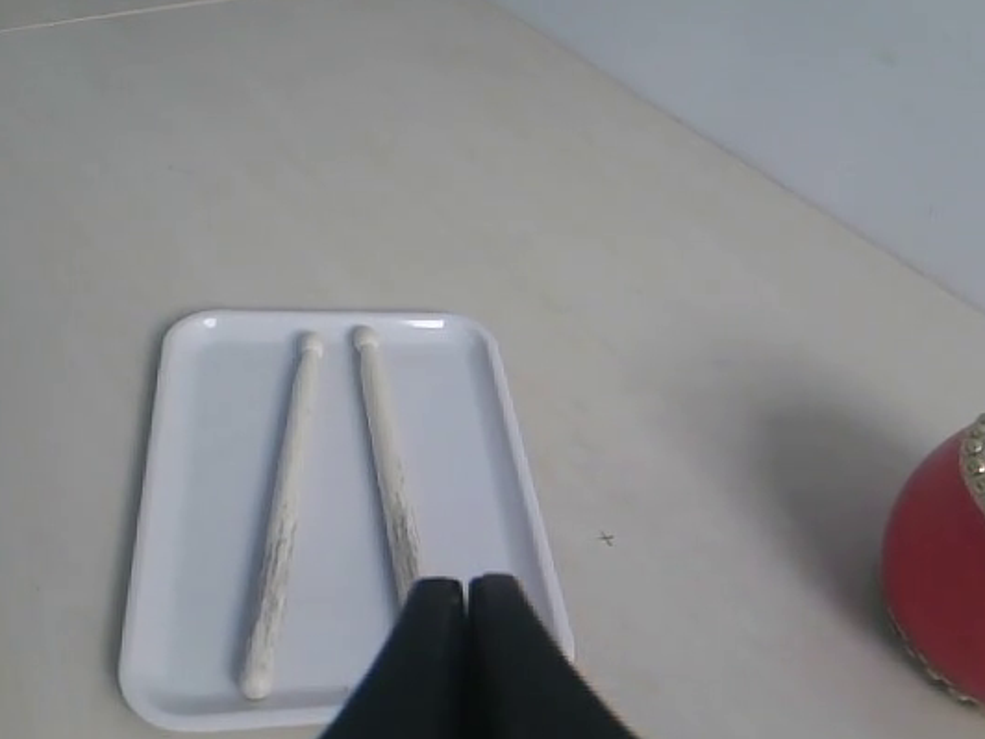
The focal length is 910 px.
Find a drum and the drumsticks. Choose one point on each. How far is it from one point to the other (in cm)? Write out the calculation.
Drum: pixel (974, 569), depth ≈ 38.4 cm
Drumsticks: pixel (280, 510), depth ≈ 45.2 cm
Offset in the image plane ≈ 30.3 cm
Depth offset = 45.2 - 38.4 = 6.8 cm
Total distance = sqrt(offset in the image plane^2 + depth offset^2) = sqrt(30.3^2 + 6.8^2) = 31.1 cm
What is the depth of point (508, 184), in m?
0.70
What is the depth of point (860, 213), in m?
0.71
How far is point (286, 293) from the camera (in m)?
0.58
